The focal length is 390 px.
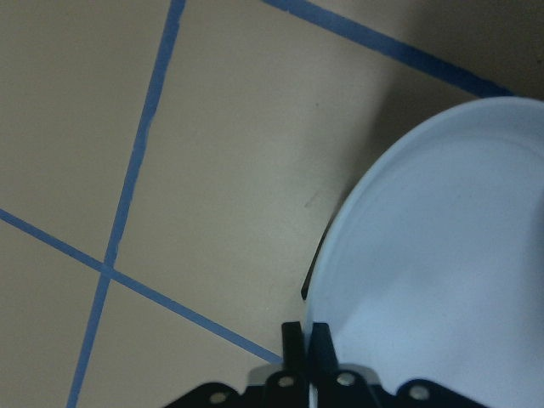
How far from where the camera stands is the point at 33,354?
372mm

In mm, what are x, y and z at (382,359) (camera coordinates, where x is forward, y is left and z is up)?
(203, -56, -80)

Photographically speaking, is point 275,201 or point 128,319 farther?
point 128,319

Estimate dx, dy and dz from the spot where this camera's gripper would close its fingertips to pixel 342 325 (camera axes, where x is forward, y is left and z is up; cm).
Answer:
(3.0, -2.1, 0.0)

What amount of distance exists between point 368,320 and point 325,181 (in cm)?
9.3

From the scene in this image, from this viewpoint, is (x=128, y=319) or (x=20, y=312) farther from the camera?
(x=20, y=312)

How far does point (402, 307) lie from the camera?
0.203 m

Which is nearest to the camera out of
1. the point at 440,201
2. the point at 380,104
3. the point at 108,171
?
the point at 440,201

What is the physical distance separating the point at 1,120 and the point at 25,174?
44 mm

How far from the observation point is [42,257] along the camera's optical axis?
33.3 cm

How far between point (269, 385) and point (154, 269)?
217mm

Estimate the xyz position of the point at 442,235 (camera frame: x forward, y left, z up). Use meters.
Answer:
(0.202, -0.086, -0.016)

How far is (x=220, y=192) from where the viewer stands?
0.274 metres

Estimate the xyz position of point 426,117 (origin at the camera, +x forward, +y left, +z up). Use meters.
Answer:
(0.228, -0.088, 0.051)

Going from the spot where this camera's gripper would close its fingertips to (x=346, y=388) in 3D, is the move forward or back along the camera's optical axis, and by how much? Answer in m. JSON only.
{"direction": "back", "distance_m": 0.051}

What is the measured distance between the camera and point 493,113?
17.1cm

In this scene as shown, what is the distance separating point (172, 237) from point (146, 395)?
16.0 centimetres

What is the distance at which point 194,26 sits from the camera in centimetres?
24.5

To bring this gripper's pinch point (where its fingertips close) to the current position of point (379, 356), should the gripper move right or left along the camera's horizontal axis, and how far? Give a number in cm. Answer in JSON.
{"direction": "right", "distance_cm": 4.1}

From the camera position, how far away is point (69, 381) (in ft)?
1.215

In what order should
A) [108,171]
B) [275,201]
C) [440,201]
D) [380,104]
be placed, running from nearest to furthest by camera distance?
[440,201] → [380,104] → [275,201] → [108,171]

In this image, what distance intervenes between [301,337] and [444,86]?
0.533ft

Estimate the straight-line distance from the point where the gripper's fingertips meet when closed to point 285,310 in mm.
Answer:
131

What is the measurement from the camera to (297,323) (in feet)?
0.512

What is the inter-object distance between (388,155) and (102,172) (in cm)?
21.9

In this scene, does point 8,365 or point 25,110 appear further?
point 8,365

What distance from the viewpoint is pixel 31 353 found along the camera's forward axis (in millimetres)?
373
